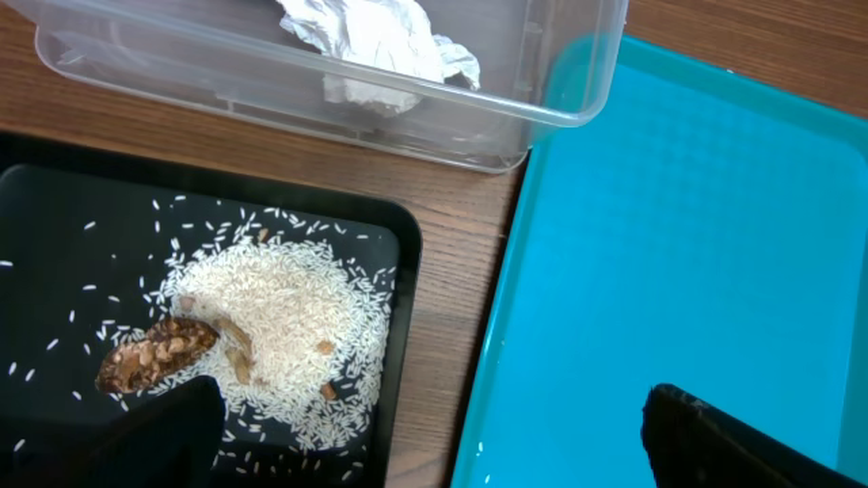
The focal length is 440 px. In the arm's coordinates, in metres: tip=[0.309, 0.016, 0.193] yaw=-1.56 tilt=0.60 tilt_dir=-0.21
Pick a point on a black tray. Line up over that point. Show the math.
Black tray: pixel (71, 185)
Going straight down, the gripper lands at: (387, 333)
Gap right in the image ≈ -0.196 m
Gap up in the image ≈ 0.089 m
Image right, in the arm's axes = (cos(yaw), sin(yaw)) = (cos(-1.56), sin(-1.56)) = (0.011, -1.000)
Image up, in the arm's axes = (-sin(yaw), cos(yaw)) = (1.000, 0.011)
Move = gap right × image right + gap up × image up = -0.196 × (0.011, -1.000) + 0.089 × (1.000, 0.011) = (0.087, 0.197) m
Target = tip + move = (0.309, 0.016) + (0.087, 0.197) = (0.396, 0.213) m
Length of the move = √(0.087² + 0.197²) = 0.215 m
Lined up before moving (within 0.02 m)? 0.215 ≥ 0.02, so no
